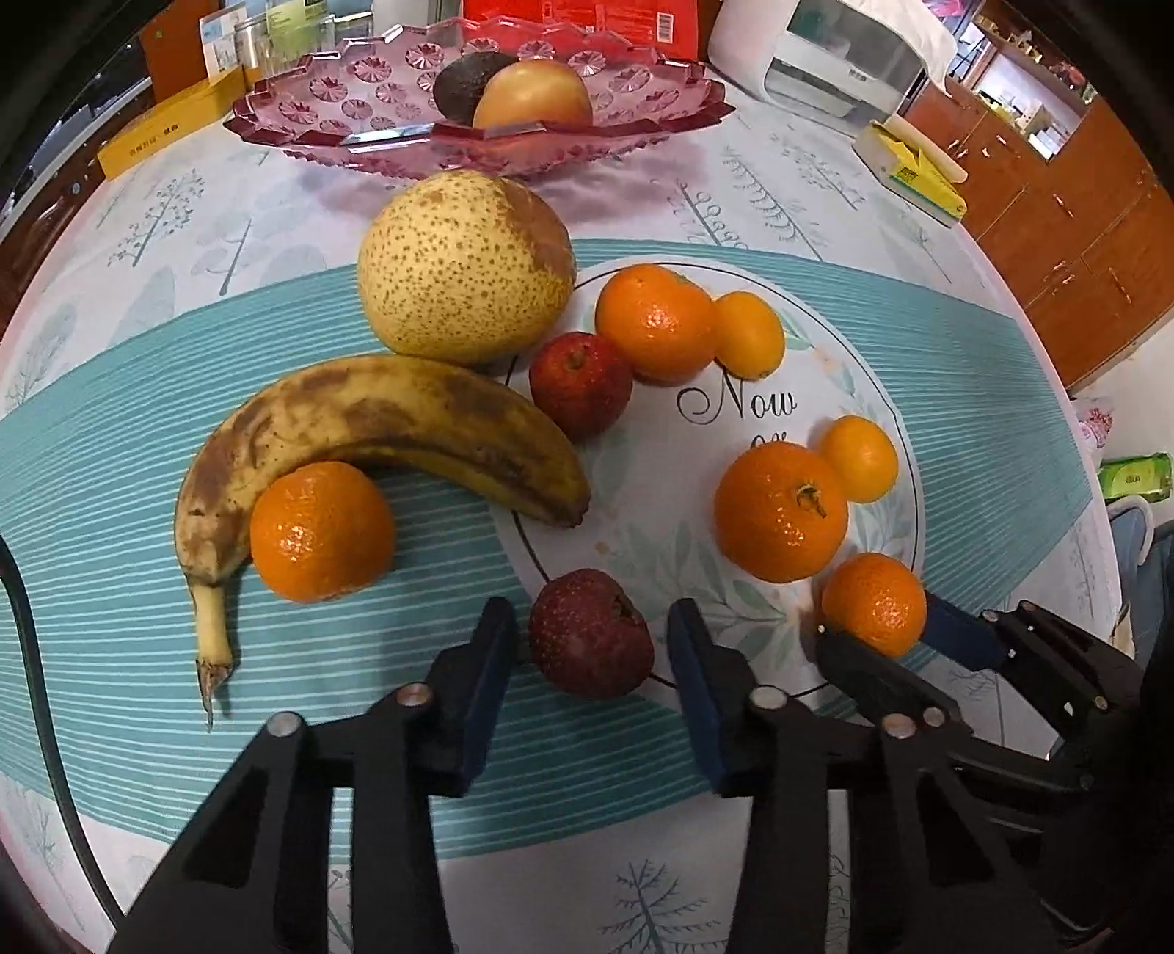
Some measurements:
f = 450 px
Input: camera to the banana seen at 382,425 distance pls
Reply in plain English.
Output: The range from the camera to the banana seen at 382,425 is 11.4 cm.
Input: Locate a dark red fruit and estimate the distance from the camera (centimetres).
Output: 587,630, 10.5 cm
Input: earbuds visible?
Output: no
Input: How far off is the pear from whoever took this picture? Reply in plain English.
Output: The pear lies at roughly 10.0 cm from the camera.
